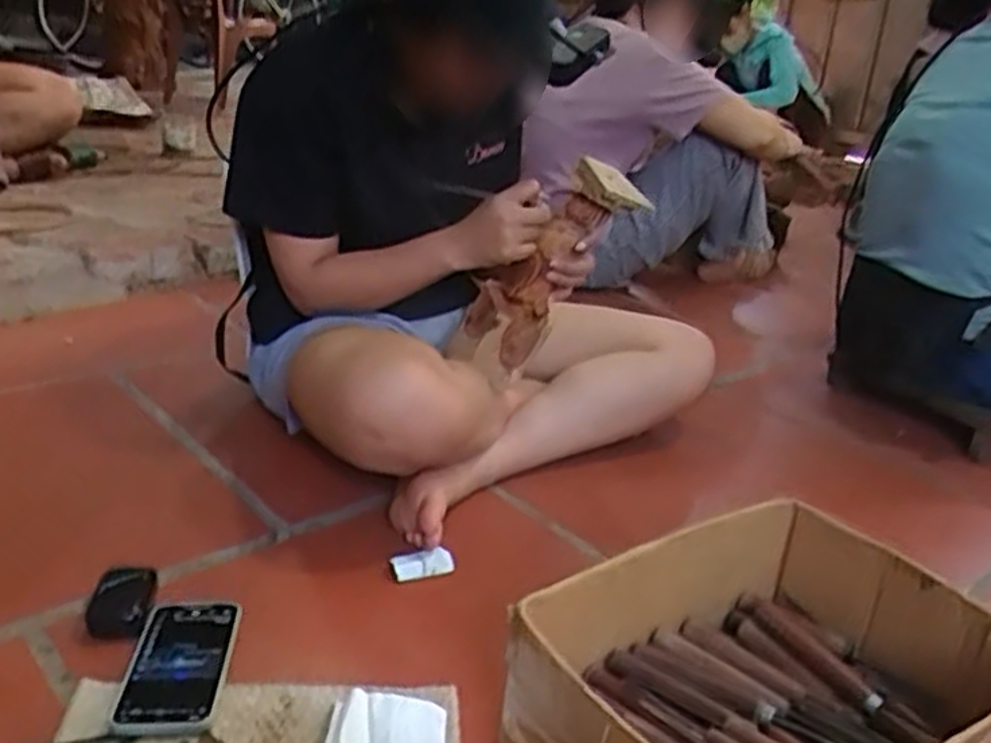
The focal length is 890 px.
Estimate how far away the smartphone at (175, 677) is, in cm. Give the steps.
Edge pixels: (198, 601), (156, 736)
True span across the view ≈ 12.1 cm
Span in the image = √((198 − 156)² + (736 − 601)²) = 141 px
Distance = focal length × true span ÷ span in the image = 890 × 12.1 ÷ 141 = 76.4 cm
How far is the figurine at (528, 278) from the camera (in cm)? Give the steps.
Edge pixels: (613, 166), (472, 338)
True span across the view ≈ 26.3 cm
Span in the image = √((613 − 472)² + (338 − 166)²) = 222 px
Distance = focal length × true span ÷ span in the image = 890 × 26.3 ÷ 222 = 105.4 cm
